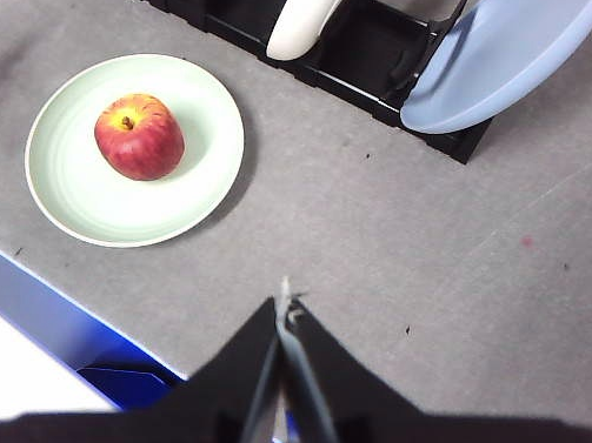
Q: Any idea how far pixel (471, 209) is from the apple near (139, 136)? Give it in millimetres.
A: 298
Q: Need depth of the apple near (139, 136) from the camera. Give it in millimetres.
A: 435
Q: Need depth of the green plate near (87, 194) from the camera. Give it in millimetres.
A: 483
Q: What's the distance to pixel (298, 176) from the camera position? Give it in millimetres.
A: 498
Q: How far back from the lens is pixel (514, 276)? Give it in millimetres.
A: 462
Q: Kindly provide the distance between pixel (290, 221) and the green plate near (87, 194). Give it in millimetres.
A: 187
